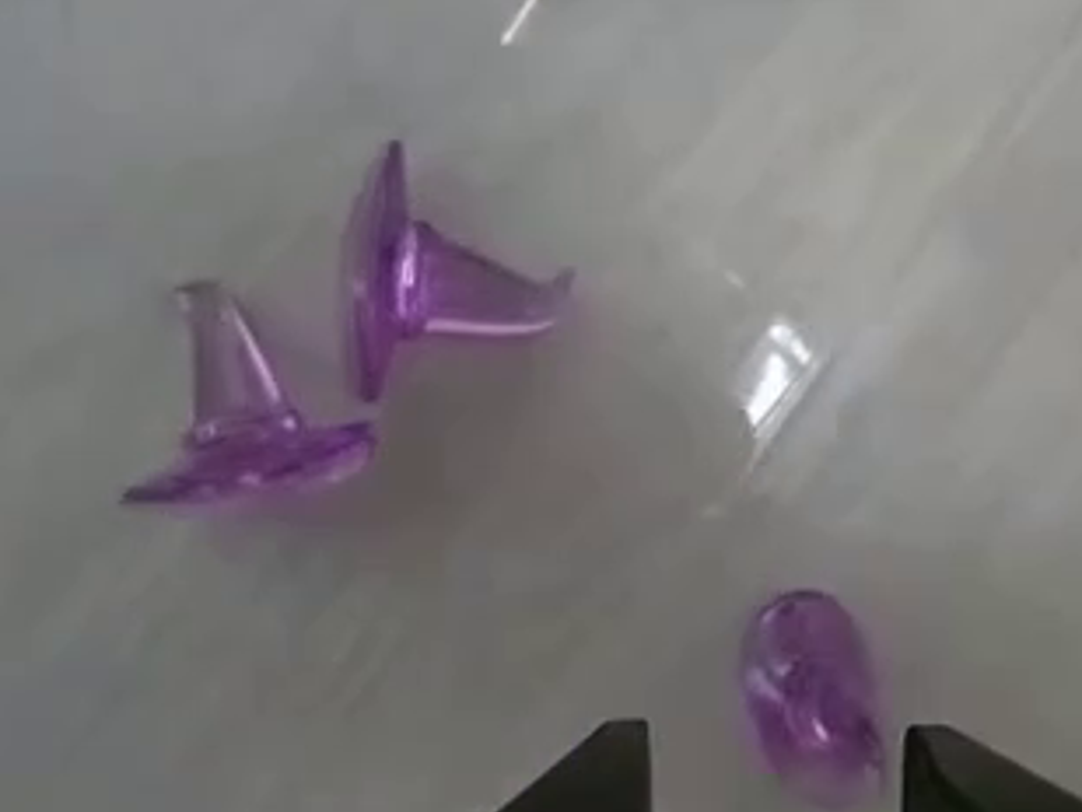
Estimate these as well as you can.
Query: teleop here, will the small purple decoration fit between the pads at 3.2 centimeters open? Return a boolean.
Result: true
